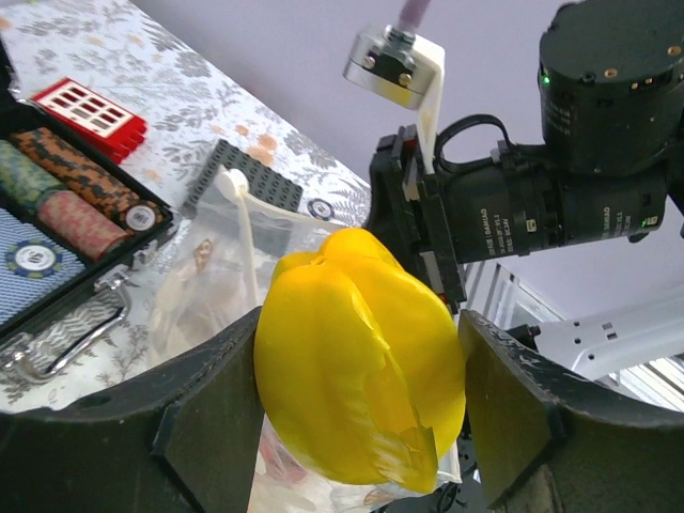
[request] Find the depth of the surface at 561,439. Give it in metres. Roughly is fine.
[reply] approx. 0.07 m
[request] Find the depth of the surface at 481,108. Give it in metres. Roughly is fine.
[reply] approx. 0.64 m
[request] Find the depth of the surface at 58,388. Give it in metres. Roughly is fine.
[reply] approx. 0.38 m
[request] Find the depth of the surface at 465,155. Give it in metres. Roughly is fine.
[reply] approx. 0.68 m
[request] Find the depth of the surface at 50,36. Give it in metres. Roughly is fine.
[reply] approx. 0.62 m
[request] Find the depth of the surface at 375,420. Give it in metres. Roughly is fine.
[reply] approx. 0.11 m
